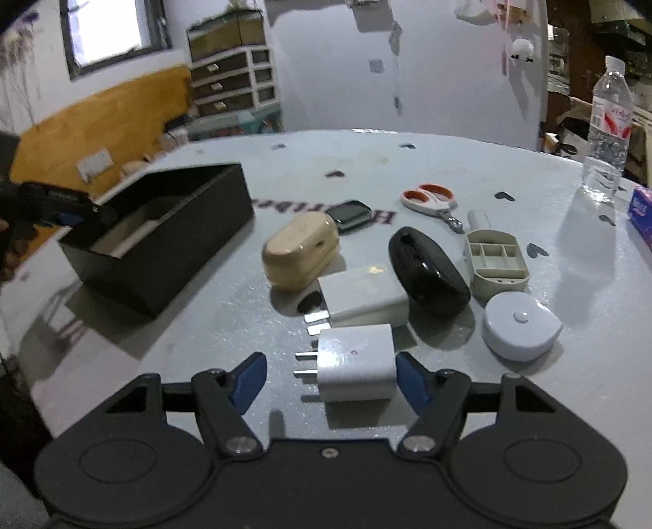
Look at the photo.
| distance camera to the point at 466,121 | 992 millimeters |
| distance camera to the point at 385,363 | 129 millimeters |
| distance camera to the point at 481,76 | 847 millimeters |
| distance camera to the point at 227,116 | 1056 millimeters |
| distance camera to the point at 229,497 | 40 millimeters |
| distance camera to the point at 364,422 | 156 millimeters |
